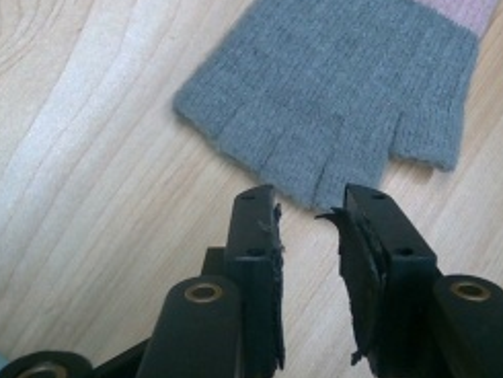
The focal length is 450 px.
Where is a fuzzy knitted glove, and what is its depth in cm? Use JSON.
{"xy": [329, 85], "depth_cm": 18.6}
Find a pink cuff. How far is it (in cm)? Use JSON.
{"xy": [465, 9], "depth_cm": 20.2}
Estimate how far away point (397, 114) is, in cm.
19.1
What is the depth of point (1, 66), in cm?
17.2
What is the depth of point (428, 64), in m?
0.194
